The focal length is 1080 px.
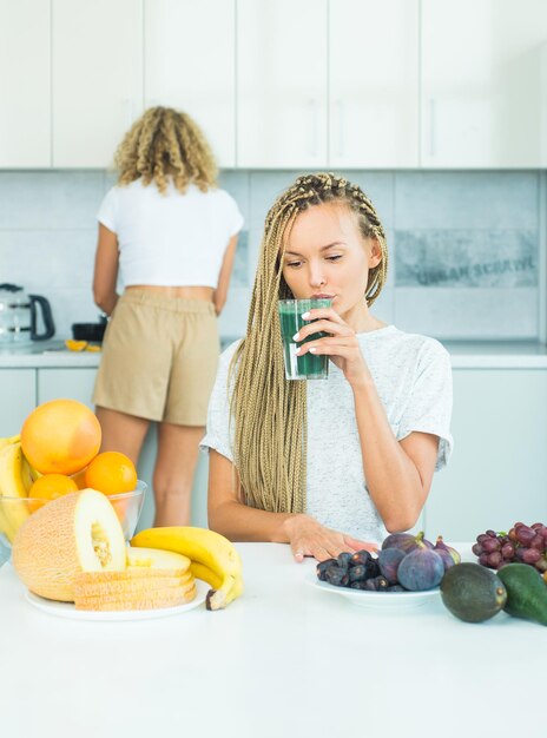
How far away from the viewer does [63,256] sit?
3826mm

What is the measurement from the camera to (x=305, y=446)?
177 centimetres

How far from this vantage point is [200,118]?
347 centimetres

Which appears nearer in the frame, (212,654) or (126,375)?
(212,654)

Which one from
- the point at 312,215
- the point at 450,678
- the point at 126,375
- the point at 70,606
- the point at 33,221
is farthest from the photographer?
the point at 33,221

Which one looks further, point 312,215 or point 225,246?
point 225,246

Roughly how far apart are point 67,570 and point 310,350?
550 millimetres

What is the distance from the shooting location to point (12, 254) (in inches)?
151

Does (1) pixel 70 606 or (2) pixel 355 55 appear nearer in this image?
(1) pixel 70 606

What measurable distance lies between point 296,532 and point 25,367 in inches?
76.0

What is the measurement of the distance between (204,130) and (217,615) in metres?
2.53

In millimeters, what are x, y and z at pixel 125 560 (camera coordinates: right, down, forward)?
(-164, 212, 1198)

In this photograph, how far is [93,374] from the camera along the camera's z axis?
325 cm

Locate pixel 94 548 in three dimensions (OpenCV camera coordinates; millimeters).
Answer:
(-195, 196, 1180)

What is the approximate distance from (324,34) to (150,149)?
2.55ft

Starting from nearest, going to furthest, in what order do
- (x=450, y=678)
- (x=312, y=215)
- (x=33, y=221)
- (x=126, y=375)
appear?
(x=450, y=678), (x=312, y=215), (x=126, y=375), (x=33, y=221)

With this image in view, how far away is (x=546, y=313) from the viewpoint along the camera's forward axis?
381 centimetres

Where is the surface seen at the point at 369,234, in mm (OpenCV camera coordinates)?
(161, -226, 1809)

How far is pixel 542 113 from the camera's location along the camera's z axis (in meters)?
3.47

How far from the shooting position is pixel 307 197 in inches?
68.9

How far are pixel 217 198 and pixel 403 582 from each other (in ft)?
7.03

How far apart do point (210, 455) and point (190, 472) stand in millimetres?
1431

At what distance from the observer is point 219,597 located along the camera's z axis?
3.82 feet
